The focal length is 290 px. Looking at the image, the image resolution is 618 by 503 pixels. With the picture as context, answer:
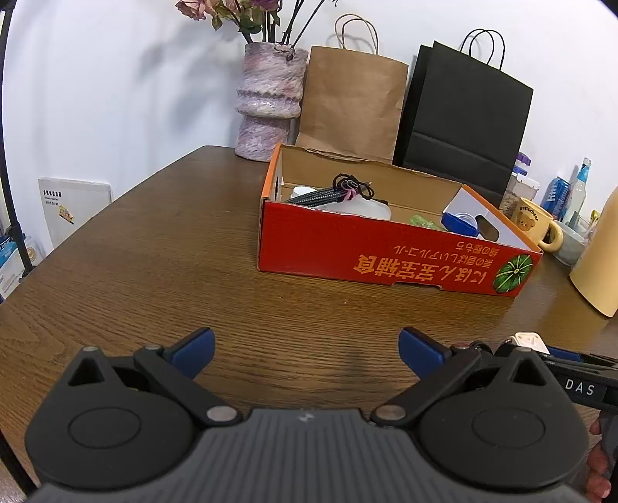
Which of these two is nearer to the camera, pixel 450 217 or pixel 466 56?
pixel 450 217

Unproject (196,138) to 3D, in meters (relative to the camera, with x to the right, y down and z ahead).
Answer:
(-0.279, -0.299, 0.641)

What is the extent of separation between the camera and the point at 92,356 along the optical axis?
0.073 meters

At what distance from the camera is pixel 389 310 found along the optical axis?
0.248m

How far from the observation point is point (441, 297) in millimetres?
278

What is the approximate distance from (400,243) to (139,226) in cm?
27.8

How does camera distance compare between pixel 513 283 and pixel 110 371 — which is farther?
pixel 513 283

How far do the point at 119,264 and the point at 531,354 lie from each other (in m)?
0.301

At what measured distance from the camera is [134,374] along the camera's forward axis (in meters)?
0.080

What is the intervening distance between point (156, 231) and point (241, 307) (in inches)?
5.89

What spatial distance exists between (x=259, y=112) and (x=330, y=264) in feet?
1.218

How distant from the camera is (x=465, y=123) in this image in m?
0.465

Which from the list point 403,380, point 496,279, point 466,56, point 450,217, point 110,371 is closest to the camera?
point 110,371

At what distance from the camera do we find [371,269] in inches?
10.36

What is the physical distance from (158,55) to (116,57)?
15.1 cm

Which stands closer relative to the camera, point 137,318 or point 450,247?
point 137,318

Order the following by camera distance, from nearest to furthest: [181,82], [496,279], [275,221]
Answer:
[275,221] → [496,279] → [181,82]

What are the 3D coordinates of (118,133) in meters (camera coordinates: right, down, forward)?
(-0.536, -0.353, 0.631)

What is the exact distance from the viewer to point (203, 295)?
0.224 m

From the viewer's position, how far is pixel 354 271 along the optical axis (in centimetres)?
26.4

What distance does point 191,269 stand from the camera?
24.7 centimetres

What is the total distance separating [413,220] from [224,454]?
0.368m

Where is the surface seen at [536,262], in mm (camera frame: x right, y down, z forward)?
(279, 5, 270)
